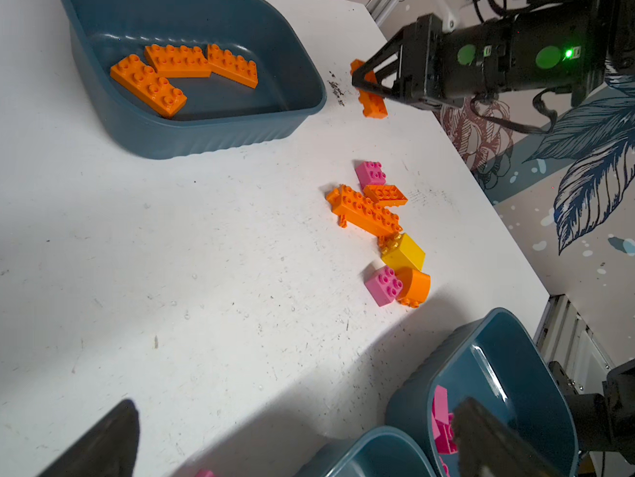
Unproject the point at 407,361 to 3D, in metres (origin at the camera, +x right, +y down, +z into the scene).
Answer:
(0.101, 0.129, 0.383)

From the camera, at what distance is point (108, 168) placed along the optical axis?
26.3 centimetres

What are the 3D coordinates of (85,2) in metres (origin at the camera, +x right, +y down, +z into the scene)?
(-0.203, -0.192, 0.265)

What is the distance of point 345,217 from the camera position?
0.404 meters

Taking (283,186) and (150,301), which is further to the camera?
(283,186)

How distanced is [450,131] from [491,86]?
1.672 feet

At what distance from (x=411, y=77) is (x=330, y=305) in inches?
8.73

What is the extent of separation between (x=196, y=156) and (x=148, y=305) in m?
0.146

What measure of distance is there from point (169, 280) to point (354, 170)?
0.296m

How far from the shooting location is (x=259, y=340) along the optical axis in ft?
0.939

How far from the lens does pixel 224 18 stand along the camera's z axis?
1.222 feet

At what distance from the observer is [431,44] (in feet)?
0.969

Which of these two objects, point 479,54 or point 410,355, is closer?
point 479,54

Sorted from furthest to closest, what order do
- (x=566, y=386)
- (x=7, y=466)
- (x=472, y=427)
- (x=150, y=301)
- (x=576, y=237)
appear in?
(x=576, y=237) → (x=566, y=386) → (x=150, y=301) → (x=7, y=466) → (x=472, y=427)

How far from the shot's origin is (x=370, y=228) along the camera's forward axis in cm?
42.2

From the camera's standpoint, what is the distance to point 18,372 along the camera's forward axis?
0.188m

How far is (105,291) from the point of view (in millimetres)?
229

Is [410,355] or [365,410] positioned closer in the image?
[365,410]

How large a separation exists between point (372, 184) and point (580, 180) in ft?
1.496

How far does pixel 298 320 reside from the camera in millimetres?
317

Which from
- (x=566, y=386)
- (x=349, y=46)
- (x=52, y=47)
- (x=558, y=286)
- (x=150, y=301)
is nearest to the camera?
(x=150, y=301)

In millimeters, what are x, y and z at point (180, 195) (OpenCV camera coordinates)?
(-127, -37, 292)

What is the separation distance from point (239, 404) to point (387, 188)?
0.324 metres
